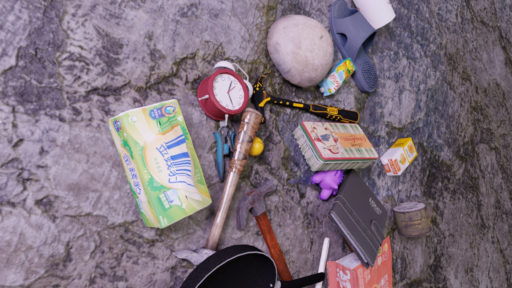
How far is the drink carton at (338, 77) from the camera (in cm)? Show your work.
Edge pixels: (351, 59), (321, 92)
Physical span across the view ≈ 11.3 cm
Apparent span = √((351 - 321)² + (92 - 59)²) = 45 px
Focal length ≈ 370 px
Depth = focal length · physical span / apparent span = 370 · 11.3 / 45 = 92.9 cm
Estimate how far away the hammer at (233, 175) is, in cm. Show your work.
Edge pixels: (261, 114), (188, 260)
Physical span across the view ≈ 31.0 cm
Apparent span = √((261 - 188)² + (260 - 114)²) = 163 px
Depth = focal length · physical span / apparent span = 370 · 31.0 / 163 = 70.4 cm
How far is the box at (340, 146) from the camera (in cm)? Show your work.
Edge pixels: (293, 132), (378, 158)
Physical span across the view ≈ 21.1 cm
Apparent span = √((378 - 293)² + (158 - 132)²) = 89 px
Depth = focal length · physical span / apparent span = 370 · 21.1 / 89 = 87.7 cm
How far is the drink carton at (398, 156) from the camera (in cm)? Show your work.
Edge pixels: (413, 142), (385, 171)
Physical span across the view ≈ 11.6 cm
Apparent span = √((413 - 385)² + (171 - 142)²) = 40 px
Depth = focal length · physical span / apparent span = 370 · 11.6 / 40 = 107.3 cm
